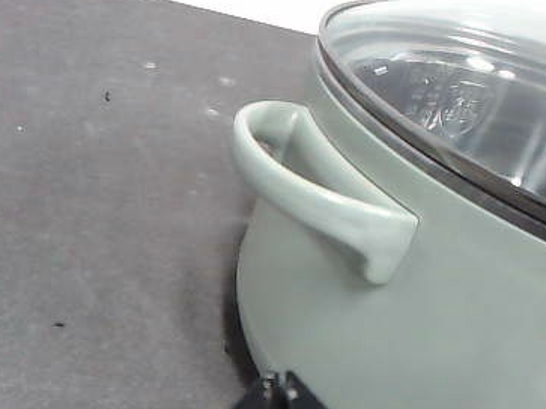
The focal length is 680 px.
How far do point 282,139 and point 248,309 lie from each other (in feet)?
0.260

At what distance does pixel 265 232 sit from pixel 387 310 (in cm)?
7.1

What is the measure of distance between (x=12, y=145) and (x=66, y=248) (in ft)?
0.341

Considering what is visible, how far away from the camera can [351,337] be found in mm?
221

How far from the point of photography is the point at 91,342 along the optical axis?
288 mm

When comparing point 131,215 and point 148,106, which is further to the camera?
point 148,106

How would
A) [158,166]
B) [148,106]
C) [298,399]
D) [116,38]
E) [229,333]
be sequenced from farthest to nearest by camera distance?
[116,38], [148,106], [158,166], [229,333], [298,399]

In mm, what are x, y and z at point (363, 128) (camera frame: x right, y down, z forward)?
(27, -22, 204)

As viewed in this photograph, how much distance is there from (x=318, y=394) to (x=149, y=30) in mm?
479

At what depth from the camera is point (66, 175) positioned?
39.6cm

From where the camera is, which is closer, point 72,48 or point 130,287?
point 130,287

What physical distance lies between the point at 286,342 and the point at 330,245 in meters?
0.046

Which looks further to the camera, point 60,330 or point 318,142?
point 60,330

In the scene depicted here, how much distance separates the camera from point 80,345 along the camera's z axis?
0.935ft

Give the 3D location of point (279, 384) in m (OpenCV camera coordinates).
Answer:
(0.001, 0.032, 0.121)

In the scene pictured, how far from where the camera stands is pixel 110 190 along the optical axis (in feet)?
1.289

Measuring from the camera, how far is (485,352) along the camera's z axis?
19.1cm

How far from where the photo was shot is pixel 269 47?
688mm

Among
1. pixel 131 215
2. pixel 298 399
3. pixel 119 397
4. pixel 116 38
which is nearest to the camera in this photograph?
pixel 298 399

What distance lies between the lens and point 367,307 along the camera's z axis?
21.3 centimetres

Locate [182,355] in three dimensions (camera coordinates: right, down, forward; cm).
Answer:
(-3.9, 6.6, 29.5)

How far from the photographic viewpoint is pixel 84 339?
28.8 centimetres
